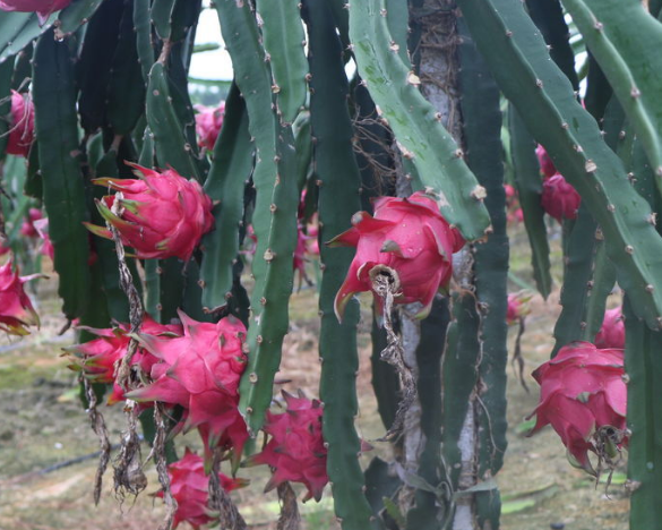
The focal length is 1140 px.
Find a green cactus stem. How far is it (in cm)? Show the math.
Location: (486, 267)
Opposite edges: (463, 23), (495, 526)
Apparent size = sqrt((495 - 463)^2 + (526 - 23)^2) = 504 px
True size ≈ 60.7 cm
Distance from the camera = focal length * true size / apparent size = 1140 * 60.7 / 504 = 137.3 cm
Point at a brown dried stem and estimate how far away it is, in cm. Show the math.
Location: (393, 347)
Opposite edges: (384, 265), (400, 433)
Apparent size = sqrt((400 - 384)^2 + (433 - 265)^2) = 169 px
True size ≈ 14.7 cm
Distance from the camera = focal length * true size / apparent size = 1140 * 14.7 / 169 = 99.2 cm
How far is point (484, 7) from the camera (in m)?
1.16
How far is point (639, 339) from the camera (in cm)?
108.1
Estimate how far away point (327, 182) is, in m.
1.27
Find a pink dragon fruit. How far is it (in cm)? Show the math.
Location: (199, 374)
Opposite edges: (181, 311), (214, 445)
Apparent size = sqrt((214 - 181)^2 + (445 - 311)^2) = 138 px
True size ≈ 13.2 cm
Distance from the camera = focal length * true size / apparent size = 1140 * 13.2 / 138 = 109.0 cm
